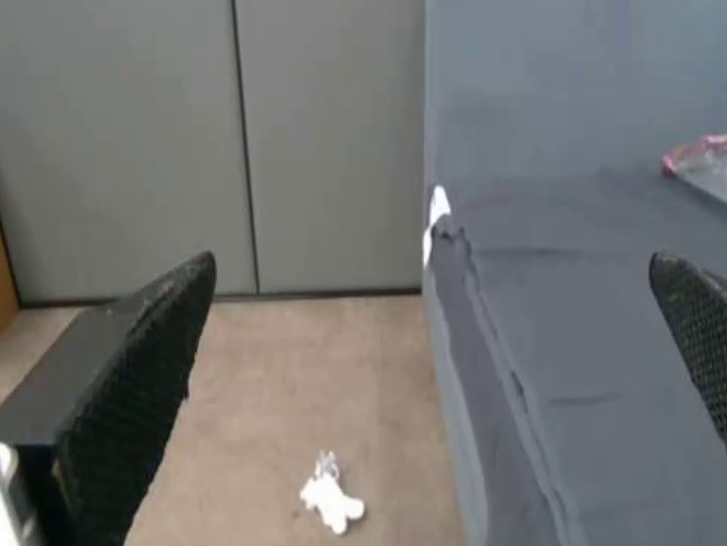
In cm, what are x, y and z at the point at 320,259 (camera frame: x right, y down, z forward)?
(-10.5, -2.6, 124.3)

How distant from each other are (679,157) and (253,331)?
88.9 centimetres

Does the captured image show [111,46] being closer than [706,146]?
No

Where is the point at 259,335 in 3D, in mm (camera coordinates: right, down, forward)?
(-232, 103, 1117)

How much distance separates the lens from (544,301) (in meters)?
0.520

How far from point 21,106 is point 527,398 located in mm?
1184

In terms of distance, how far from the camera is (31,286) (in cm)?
123.8

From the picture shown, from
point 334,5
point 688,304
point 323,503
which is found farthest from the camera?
point 334,5

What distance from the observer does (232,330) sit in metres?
1.133

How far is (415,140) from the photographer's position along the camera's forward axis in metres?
1.133

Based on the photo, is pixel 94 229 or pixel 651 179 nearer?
pixel 651 179

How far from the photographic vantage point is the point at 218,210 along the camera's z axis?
119.5cm

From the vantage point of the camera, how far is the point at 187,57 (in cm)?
106.8

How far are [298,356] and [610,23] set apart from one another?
30.81 inches

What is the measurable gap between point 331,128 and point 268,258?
29.7cm

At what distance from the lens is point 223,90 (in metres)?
1.093

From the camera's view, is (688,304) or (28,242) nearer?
(688,304)

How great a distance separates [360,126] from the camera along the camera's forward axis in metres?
1.121

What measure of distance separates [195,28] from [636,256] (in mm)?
905

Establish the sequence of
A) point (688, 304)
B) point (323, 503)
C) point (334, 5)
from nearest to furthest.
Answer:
1. point (688, 304)
2. point (323, 503)
3. point (334, 5)

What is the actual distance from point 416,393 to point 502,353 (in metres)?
0.508

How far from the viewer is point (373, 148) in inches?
44.86

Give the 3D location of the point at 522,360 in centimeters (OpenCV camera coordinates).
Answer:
(14.3, 5.9, 43.9)
